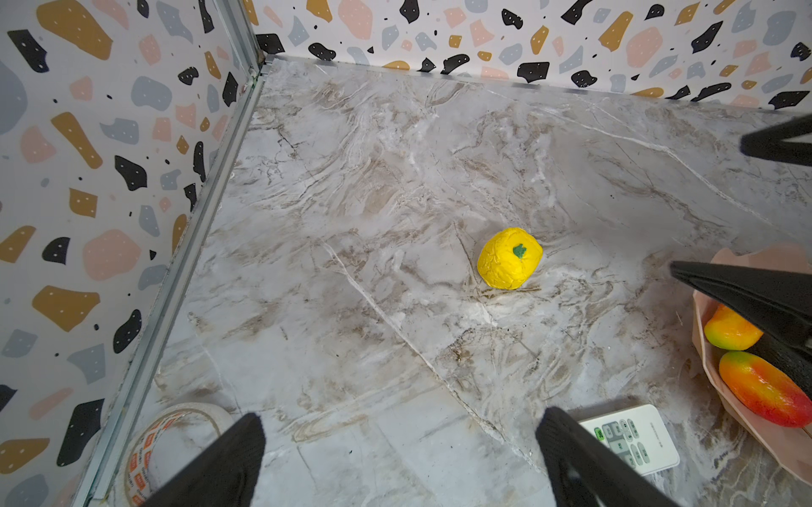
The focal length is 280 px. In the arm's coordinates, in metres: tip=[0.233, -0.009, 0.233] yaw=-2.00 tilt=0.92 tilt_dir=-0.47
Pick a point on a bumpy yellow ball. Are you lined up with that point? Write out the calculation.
Bumpy yellow ball: at (508, 261)
Going straight down, the gripper lands at: (385, 420)
Offset right in the picture ≈ 0.132 m
Offset up in the picture ≈ 0.145 m
Picture right, in the arm's axes = (cos(yaw), sin(yaw)) = (cos(-2.00), sin(-2.00)) = (-0.416, -0.909)
Picture up, in the arm's axes = (-sin(yaw), cos(yaw)) = (0.909, -0.416)
Move = offset right · picture right + offset up · picture up = 0.132 · (-0.416, -0.909) + 0.145 · (0.909, -0.416) = (0.077, -0.180) m
Goal = tip + move = (0.233, -0.009) + (0.077, -0.180) = (0.310, -0.189) m
Length of the move = √(0.077² + (-0.180)²) = 0.196 m
Lined up (within 0.02 m)? 0.196 ≥ 0.02, so no
